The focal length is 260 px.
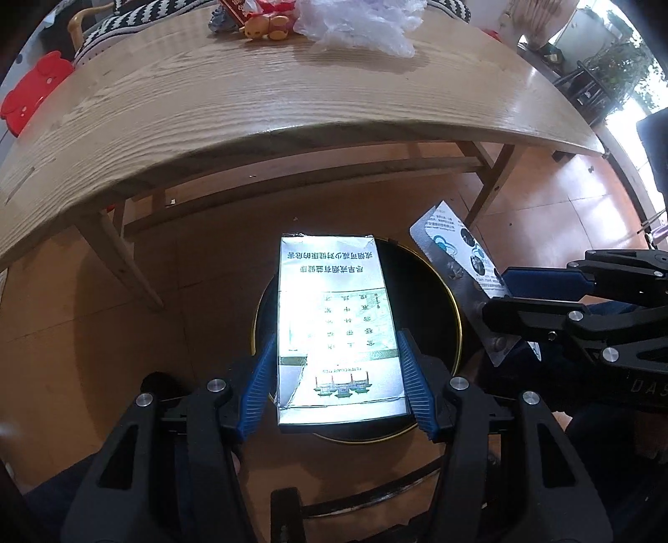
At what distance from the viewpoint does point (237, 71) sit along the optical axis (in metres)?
0.136

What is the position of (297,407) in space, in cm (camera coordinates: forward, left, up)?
(9.5, 1.6, -5.6)

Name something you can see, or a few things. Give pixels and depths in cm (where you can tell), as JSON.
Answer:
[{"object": "strip", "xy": [454, 255], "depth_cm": 11.3}, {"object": "clear plastic bag", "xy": [358, 21]}, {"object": "wooden table", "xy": [250, 96], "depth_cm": 12.4}, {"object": "flattened silver cigarette pack", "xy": [334, 321], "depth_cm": 11.9}, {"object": "red stool", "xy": [33, 92]}]

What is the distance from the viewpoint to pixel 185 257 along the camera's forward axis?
20.83 inches

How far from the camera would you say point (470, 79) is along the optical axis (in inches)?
7.01

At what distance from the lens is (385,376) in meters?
0.106

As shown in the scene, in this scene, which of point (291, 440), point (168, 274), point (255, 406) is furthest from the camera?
point (168, 274)

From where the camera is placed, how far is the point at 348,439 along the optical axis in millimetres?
230

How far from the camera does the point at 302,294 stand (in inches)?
4.96

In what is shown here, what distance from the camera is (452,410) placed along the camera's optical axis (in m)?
0.067

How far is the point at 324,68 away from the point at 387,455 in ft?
2.053

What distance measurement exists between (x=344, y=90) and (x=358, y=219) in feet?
1.583

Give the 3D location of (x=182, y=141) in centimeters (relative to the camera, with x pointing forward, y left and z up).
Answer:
(10.7, 8.2, 6.9)

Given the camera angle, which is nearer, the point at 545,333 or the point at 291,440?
the point at 545,333

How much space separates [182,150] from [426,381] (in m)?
0.152

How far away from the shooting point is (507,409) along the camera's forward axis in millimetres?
63

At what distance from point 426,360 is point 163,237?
657 mm
